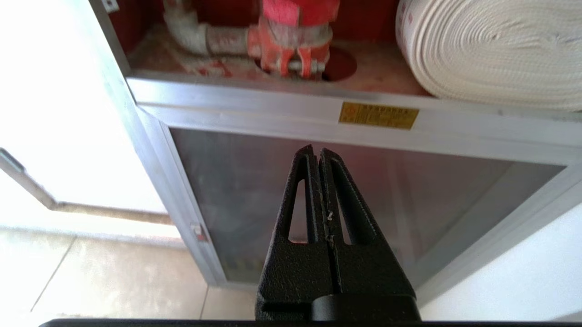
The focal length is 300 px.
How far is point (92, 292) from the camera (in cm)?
108.8
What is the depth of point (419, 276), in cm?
75.0
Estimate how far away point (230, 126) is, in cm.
40.2
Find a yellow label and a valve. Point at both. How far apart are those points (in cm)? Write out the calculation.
Yellow label: at (378, 115), depth: about 36.0 cm
Valve: at (295, 40), depth: about 35.1 cm
Difference across the image: about 13.4 cm
Depth difference = 36.0 - 35.1 = 0.9 cm
Straight-line distance = sqrt(difference across the image^2 + depth difference^2) = sqrt(13.4^2 + 0.9^2) = 13.4 cm
